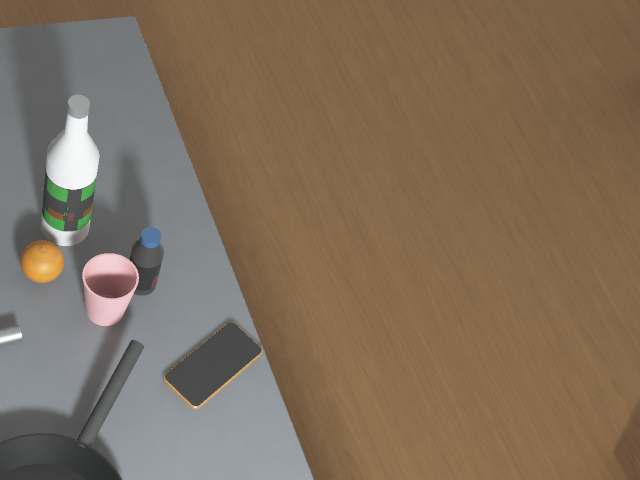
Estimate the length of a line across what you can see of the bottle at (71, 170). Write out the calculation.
Physical size ≈ 7.2 cm
Edge pixels: (46, 168), (96, 172)
Size in pixels = √((96 - 46)² + (172 - 168)²) = 50 px
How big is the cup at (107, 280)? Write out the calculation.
Physical size ≈ 10.6 cm
Edge pixels: (89, 318), (120, 256)
Size in pixels = √((120 - 89)² + (318 - 256)²) = 69 px
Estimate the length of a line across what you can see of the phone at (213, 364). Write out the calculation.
Physical size ≈ 7.2 cm
Edge pixels: (198, 347), (228, 382)
Size in pixels = √((228 - 198)² + (382 - 347)²) = 46 px
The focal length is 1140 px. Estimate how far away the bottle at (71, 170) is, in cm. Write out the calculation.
Depth = focal length × physical size / size in pixels = 1140 × 7.2 / 50 = 164.2 cm
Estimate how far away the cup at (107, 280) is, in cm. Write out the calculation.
Depth = focal length × physical size / size in pixels = 1140 × 10.6 / 69 = 175.1 cm
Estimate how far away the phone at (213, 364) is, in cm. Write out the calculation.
Depth = focal length × physical size / size in pixels = 1140 × 7.2 / 46 = 178.4 cm
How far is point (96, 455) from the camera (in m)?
1.574
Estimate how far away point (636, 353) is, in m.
3.123
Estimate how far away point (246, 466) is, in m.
1.665
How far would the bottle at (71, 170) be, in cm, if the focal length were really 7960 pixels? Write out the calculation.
Depth = focal length × physical size / size in pixels = 7960 × 7.2 / 50 = 1146.2 cm
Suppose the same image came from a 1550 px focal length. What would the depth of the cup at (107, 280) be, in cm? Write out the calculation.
Depth = focal length × physical size / size in pixels = 1550 × 10.6 / 69 = 238.1 cm
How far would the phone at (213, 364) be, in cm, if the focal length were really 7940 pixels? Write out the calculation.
Depth = focal length × physical size / size in pixels = 7940 × 7.2 / 46 = 1242.8 cm
